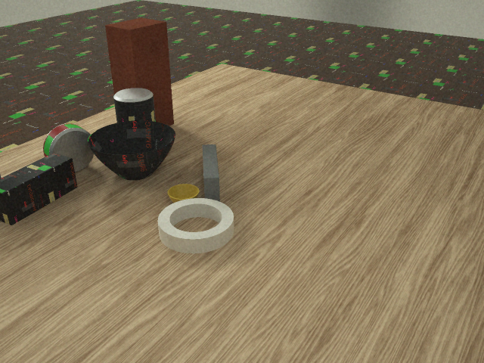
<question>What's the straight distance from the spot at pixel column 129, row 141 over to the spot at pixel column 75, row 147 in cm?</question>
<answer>about 10.0 cm</answer>
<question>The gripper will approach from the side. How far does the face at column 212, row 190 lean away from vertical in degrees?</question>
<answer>about 0°</answer>
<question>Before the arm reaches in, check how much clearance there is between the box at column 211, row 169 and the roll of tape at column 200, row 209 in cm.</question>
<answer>about 0.9 cm</answer>
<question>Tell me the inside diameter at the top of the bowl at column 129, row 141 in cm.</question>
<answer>about 14.7 cm</answer>
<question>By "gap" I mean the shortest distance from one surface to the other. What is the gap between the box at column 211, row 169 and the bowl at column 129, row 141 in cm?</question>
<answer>about 4.9 cm</answer>
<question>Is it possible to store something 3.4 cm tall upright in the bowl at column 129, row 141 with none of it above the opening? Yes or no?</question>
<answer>yes</answer>
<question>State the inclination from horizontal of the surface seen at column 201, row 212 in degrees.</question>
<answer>about 90°</answer>
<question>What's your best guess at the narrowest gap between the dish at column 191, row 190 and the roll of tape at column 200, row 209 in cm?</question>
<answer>about 0.5 cm</answer>
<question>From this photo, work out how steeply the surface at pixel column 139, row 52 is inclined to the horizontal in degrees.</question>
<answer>about 90°</answer>
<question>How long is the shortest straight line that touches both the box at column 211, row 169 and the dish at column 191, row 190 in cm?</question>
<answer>about 0.8 cm</answer>
